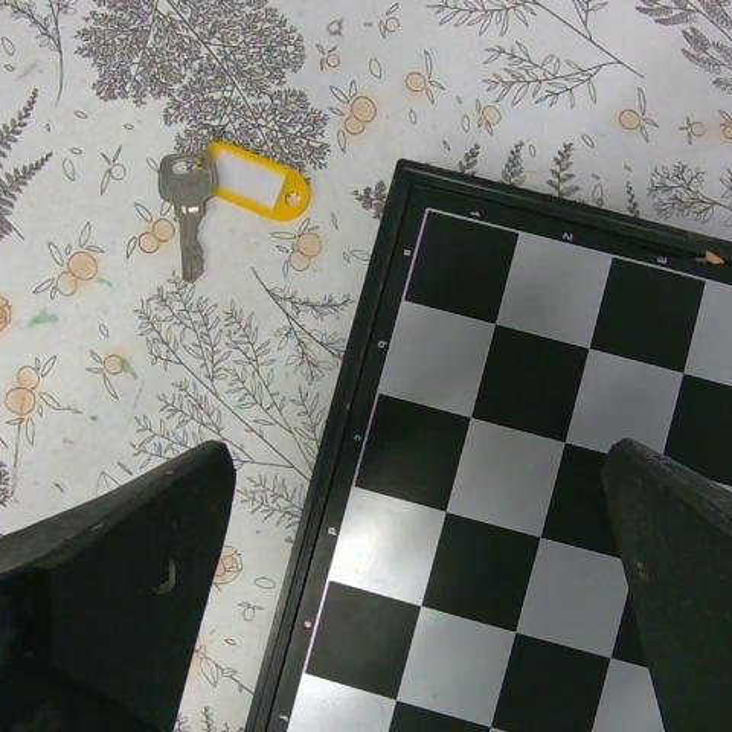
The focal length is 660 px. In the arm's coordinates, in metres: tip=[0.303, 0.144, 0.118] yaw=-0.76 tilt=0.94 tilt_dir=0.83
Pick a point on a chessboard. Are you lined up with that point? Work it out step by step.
Chessboard: pixel (569, 327)
Spot straight below the gripper: (429, 438)
Offset right in the image ≈ 0.051 m
Offset up in the image ≈ 0.040 m
Image right, in the arm's axes = (cos(yaw), sin(yaw)) = (cos(-0.76), sin(-0.76)) = (0.725, -0.689)
Image up, in the arm's axes = (-sin(yaw), cos(yaw)) = (0.689, 0.725)
Move = offset right × image right + offset up × image up = 0.051 × (0.725, -0.689) + 0.040 × (0.689, 0.725) = (0.065, -0.006) m
Target = tip + move = (0.303, 0.144) + (0.065, -0.006) = (0.368, 0.138) m
Length of the move = √(0.065² + (-0.006)²) = 0.065 m
Lined up (within 0.02 m)? 0.065 ≥ 0.02, so no
